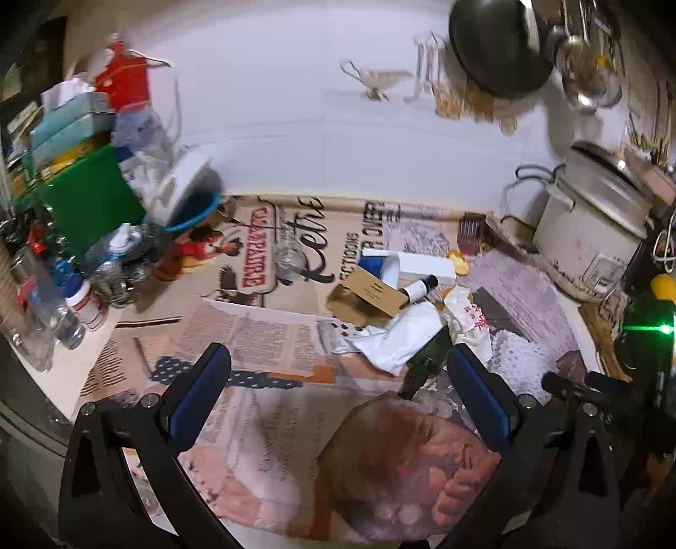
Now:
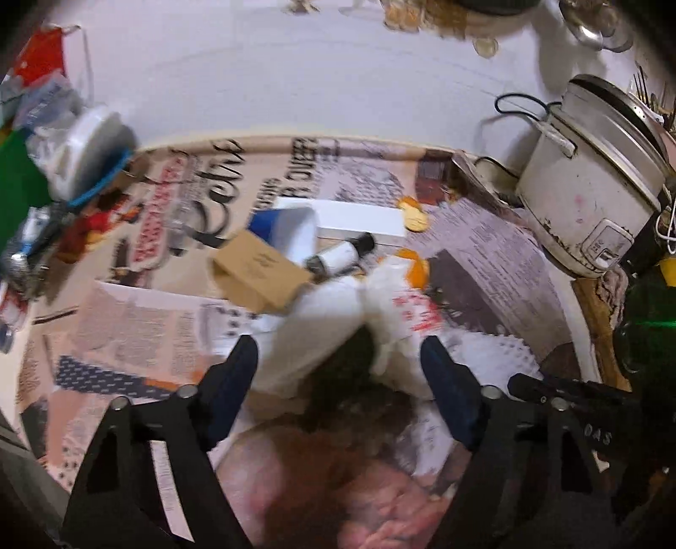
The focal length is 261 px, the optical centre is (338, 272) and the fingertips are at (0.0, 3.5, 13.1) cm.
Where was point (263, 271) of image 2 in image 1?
[377, 295]
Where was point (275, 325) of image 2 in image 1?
[378, 333]
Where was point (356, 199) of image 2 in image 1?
[418, 251]
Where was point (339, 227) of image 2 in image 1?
[412, 271]
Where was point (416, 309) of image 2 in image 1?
[475, 314]
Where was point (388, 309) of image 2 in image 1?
[462, 314]
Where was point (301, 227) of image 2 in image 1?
[388, 270]
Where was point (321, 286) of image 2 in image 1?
[408, 308]
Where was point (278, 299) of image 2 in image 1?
[391, 312]
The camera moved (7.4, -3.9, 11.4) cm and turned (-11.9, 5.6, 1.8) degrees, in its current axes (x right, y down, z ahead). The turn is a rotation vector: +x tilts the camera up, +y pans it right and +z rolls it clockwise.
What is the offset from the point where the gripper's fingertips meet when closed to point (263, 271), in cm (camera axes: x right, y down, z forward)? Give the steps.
Same point in image 1: (377, 295)
Lens distortion: small
Without the rotation = (377, 295) rotated by (11.9, -5.6, -1.8) degrees = (351, 240)
Parallax in x = 351 - 263 = 88 px
Pixels from centre = 351 - 338 = 13 px
Depth = (focal length · move right - pixels from centre · move ahead) / parallax = (261 · 7.4 - 13 · 11.4) / 88 = (1931.4 - 148.2) / 88 = 1783.2 / 88 = 20.3 cm
Right of the camera ≈ -6.0 cm
Down from the camera ≈ -0.1 cm
Offset = (right, down, depth) - fingertips = (-6.0, -0.1, 20.3) - (0.0, 3.5, 13.1) = (-6.0, -3.6, 7.2) cm
Is that point where the fingertips would close? no
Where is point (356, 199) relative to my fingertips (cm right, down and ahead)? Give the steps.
Same point in image 1: (418, 251)
Lens distortion: small
Without the rotation = (418, 251) rotated by (11.9, -5.6, -1.8) degrees = (392, 194)
Parallax in x = 392 - 356 = 36 px
Pixels from centre = 392 - 338 = 54 px
Depth = (focal length · move right - pixels from centre · move ahead) / parallax = (261 · 7.4 - 54 · 11.4) / 36 = (1931.4 - 615.6) / 36 = 1315.8 / 36 = 36.5 cm
Right of the camera ≈ 2.6 cm
Down from the camera ≈ -10.5 cm
Offset = (right, down, depth) - fingertips = (2.6, -10.5, 36.5) - (0.0, 3.5, 13.1) = (2.6, -14.0, 23.4) cm
Is that point where the fingertips would close? no
